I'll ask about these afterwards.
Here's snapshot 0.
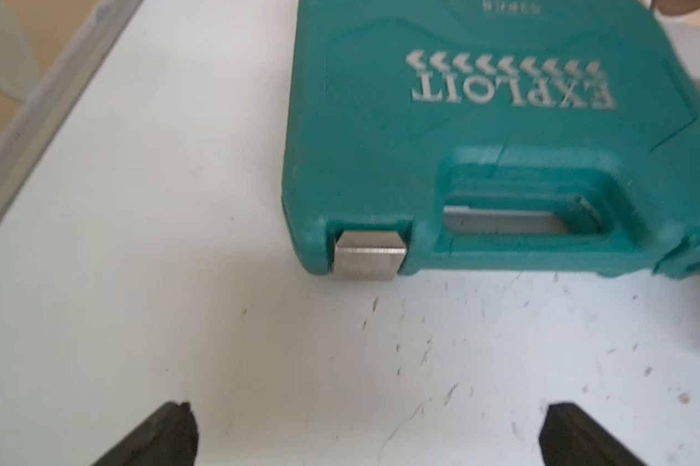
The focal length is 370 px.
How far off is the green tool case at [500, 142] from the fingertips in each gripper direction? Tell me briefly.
It's 6.5 centimeters right, 3.4 centimeters up and 11.8 centimeters forward.
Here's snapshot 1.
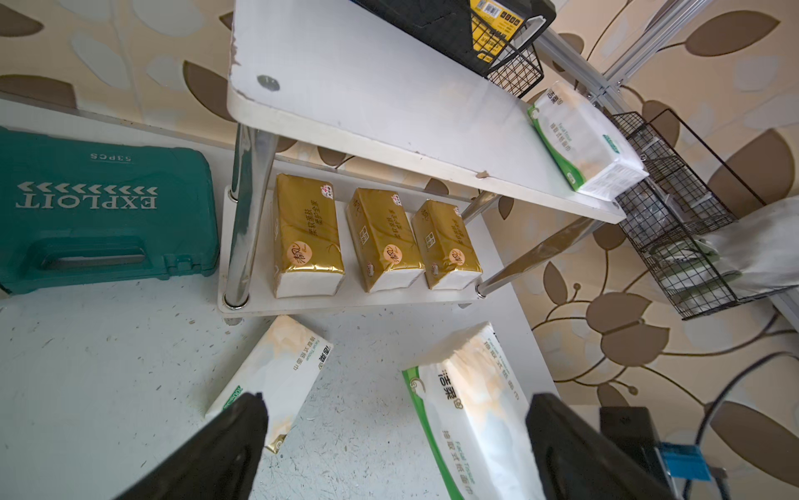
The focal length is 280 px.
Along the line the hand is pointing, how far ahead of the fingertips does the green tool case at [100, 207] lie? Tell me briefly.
Around 26.2 centimeters forward.
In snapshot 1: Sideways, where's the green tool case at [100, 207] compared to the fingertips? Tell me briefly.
36.3 centimeters left, approximately.
